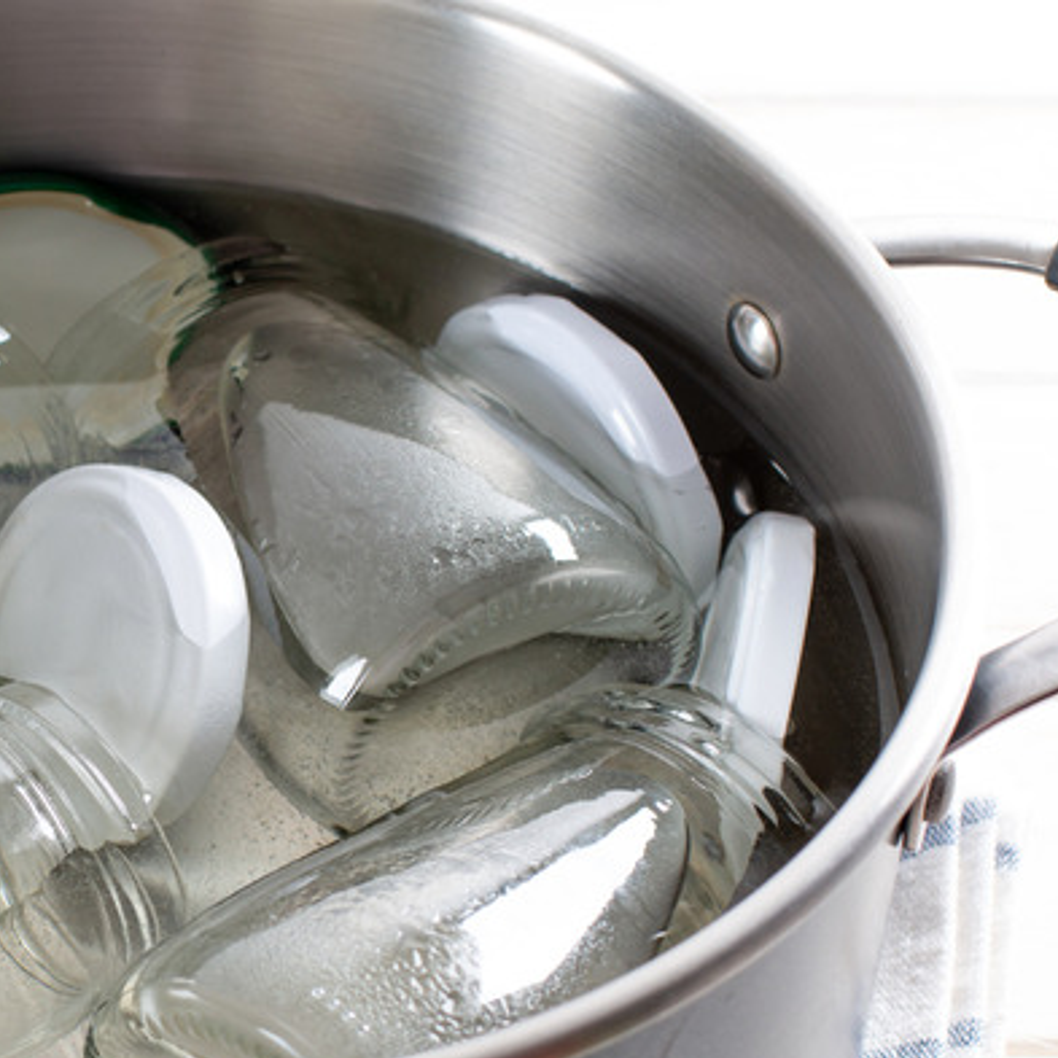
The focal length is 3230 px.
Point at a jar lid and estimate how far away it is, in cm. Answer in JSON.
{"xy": [125, 620], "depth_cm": 46.6}
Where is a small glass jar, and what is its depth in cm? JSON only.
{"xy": [502, 868], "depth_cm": 42.3}
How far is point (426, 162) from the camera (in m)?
0.547
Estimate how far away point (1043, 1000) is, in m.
0.536
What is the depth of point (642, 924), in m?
0.424
